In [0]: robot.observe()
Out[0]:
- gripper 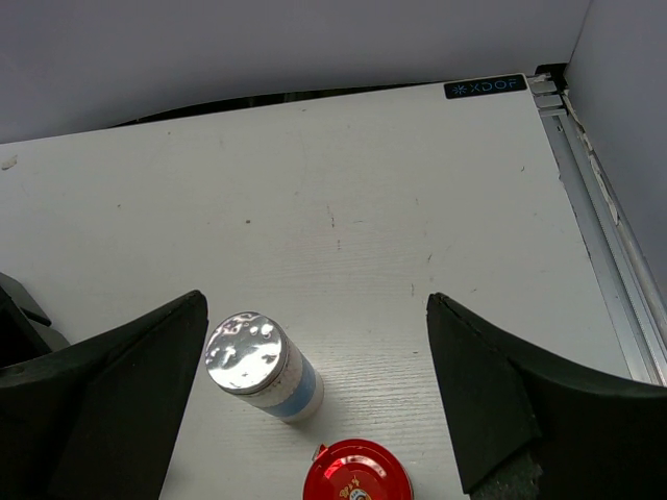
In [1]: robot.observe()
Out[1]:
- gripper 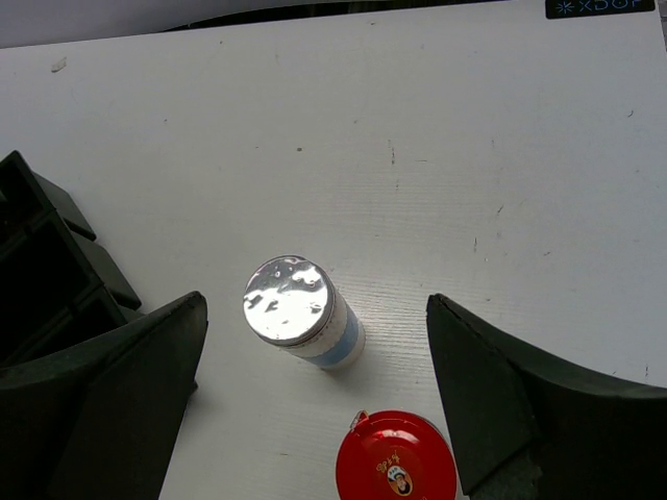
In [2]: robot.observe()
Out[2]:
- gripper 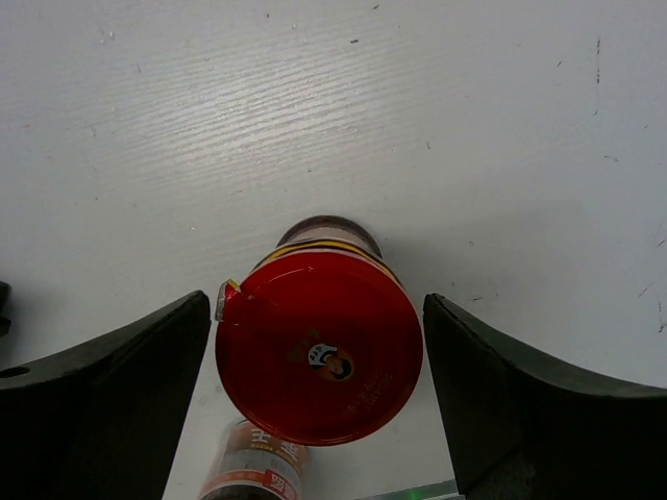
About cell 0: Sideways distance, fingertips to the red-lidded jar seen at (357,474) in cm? 2.0 centimeters right
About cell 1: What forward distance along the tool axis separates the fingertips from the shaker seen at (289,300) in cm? 5.8 centimeters
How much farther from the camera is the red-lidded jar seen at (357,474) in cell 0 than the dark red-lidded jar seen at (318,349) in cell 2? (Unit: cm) 11.9 centimeters
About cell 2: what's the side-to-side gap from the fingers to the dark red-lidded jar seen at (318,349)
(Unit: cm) 0.2 centimeters right
